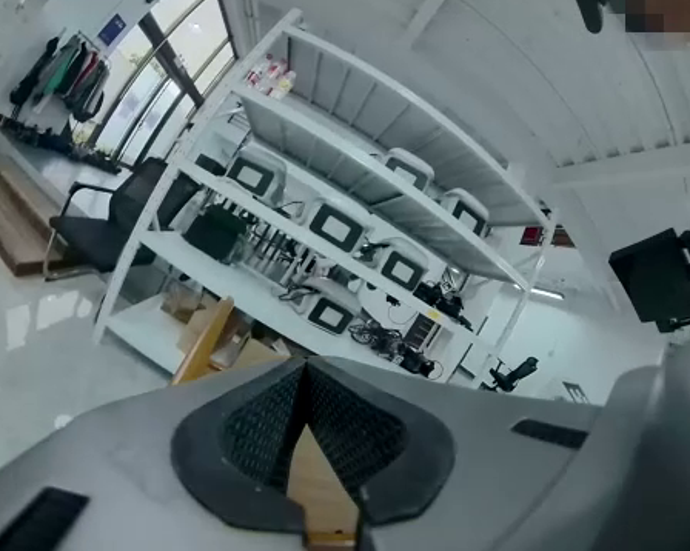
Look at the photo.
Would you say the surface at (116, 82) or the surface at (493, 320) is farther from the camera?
surface at (493, 320)

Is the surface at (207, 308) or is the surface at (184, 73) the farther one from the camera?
surface at (184, 73)

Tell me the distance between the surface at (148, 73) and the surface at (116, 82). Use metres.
0.85

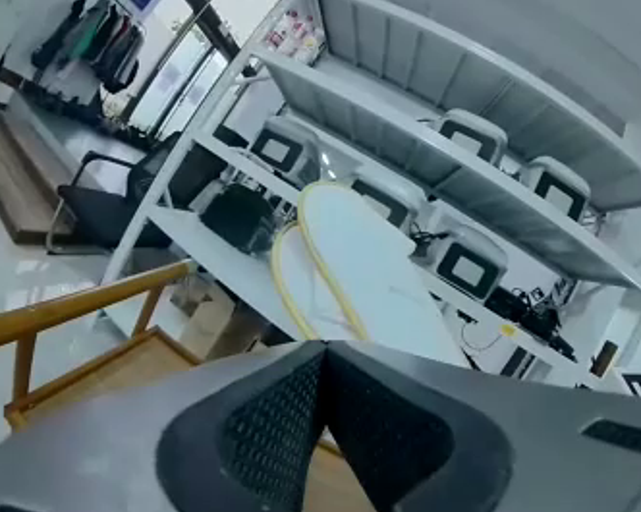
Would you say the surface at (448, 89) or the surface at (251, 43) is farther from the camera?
surface at (448, 89)

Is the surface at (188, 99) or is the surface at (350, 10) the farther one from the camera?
surface at (188, 99)

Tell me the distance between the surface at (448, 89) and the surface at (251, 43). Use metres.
0.97

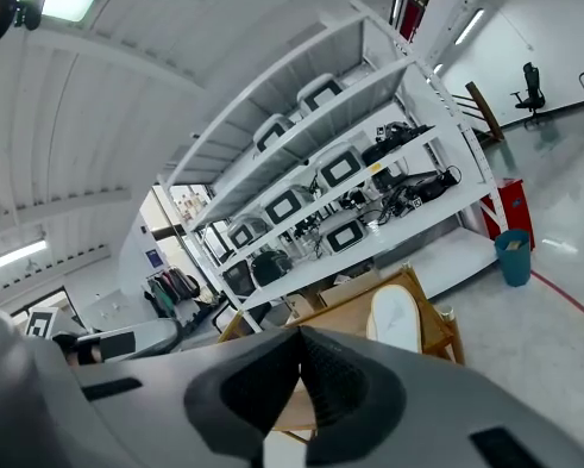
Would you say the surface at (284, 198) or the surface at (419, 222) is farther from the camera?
surface at (284, 198)

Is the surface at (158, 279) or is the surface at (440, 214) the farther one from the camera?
surface at (158, 279)

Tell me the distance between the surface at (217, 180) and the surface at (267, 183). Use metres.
0.62

